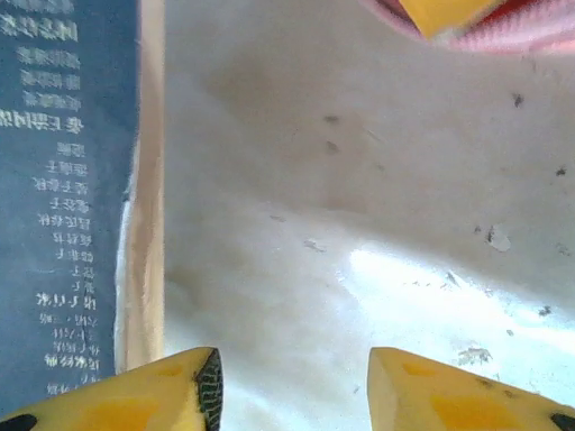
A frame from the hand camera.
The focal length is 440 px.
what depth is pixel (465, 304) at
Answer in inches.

Around 5.1 in.

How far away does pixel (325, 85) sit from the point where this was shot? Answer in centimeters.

Around 13.2 cm.

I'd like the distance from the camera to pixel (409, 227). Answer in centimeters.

Around 13.2 cm.

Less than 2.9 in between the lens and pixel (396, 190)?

No.

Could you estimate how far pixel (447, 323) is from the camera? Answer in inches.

Around 5.3 in.

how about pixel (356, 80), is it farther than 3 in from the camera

Yes.

